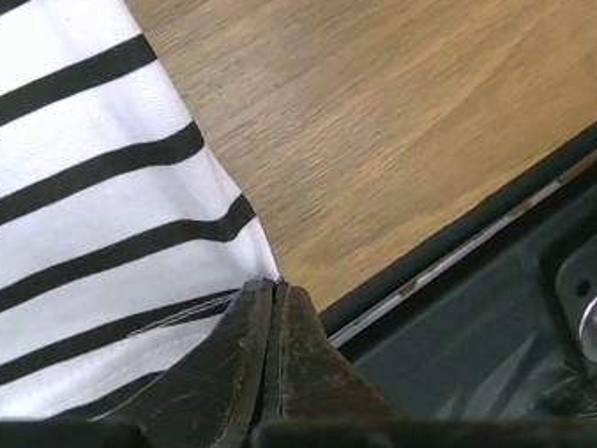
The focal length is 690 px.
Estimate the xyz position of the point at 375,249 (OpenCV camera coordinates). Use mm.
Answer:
(23, 8, 207)

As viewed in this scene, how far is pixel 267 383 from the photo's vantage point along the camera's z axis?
9.1 cm

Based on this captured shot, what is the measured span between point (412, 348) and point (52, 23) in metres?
0.144

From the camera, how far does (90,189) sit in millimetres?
157

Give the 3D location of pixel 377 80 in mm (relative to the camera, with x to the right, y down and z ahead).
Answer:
(22, -40, 192)

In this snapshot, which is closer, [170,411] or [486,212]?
[170,411]

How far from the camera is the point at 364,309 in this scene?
0.215 meters

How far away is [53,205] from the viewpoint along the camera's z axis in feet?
0.512

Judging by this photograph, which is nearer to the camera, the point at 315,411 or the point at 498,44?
the point at 315,411

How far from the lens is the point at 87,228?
160mm

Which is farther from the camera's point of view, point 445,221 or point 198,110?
point 445,221

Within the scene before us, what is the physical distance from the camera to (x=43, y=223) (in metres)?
0.156

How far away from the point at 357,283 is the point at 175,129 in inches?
3.09

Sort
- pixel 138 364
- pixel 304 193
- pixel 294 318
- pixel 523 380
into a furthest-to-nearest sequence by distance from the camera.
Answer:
1. pixel 523 380
2. pixel 304 193
3. pixel 138 364
4. pixel 294 318

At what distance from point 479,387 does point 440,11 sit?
12.7 centimetres

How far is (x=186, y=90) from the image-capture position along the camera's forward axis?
172mm

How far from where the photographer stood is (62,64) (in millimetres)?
148

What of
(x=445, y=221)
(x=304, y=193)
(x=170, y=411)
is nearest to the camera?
(x=170, y=411)

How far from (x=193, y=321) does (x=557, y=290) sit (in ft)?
0.426

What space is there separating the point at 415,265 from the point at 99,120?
109 mm

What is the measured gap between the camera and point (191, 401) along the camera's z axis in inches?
3.31

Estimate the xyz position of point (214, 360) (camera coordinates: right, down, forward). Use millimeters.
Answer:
(-12, 20, 99)
